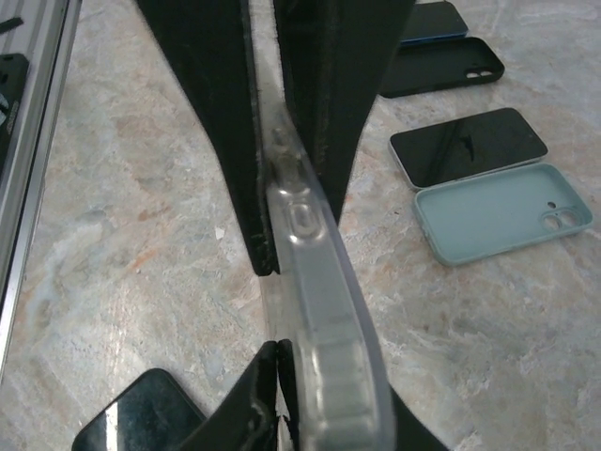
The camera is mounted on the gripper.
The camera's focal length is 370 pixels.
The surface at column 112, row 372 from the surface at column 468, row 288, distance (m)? It comes to 0.283 m.
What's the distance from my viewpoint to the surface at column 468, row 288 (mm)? 300 mm or so.
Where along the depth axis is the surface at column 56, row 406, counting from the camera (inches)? Somewhere near 10.1 in.
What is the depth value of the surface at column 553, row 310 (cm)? About 29.2 cm.
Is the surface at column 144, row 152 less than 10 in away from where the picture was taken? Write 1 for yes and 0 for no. 0
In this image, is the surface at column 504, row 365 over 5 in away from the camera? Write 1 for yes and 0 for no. 1
